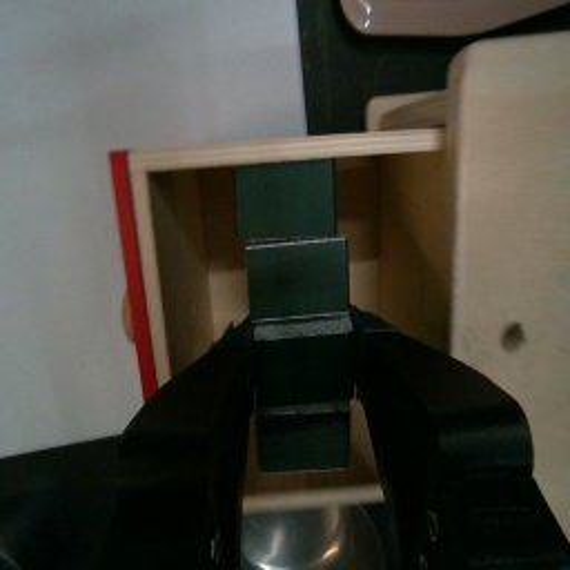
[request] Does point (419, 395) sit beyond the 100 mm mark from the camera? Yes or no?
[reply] no
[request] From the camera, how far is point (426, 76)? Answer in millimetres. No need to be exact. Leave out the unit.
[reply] 233
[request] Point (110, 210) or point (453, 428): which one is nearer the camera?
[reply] point (453, 428)
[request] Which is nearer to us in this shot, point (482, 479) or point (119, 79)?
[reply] point (482, 479)
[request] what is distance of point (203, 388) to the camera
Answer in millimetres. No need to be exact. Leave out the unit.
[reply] 88
